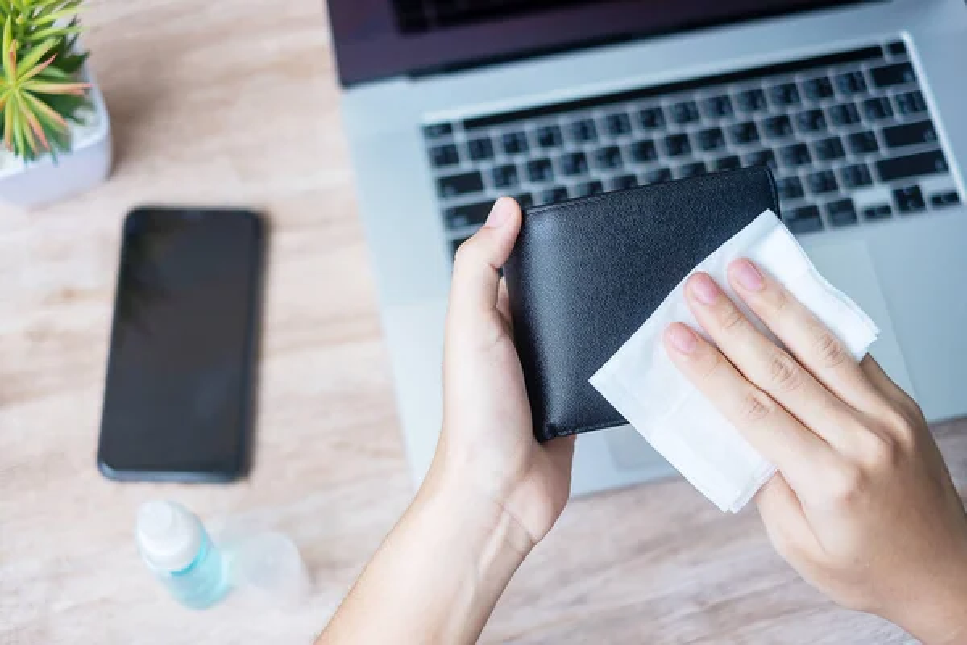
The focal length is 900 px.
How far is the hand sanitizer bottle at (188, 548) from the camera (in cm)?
51.8
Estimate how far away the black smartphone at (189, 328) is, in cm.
63.6
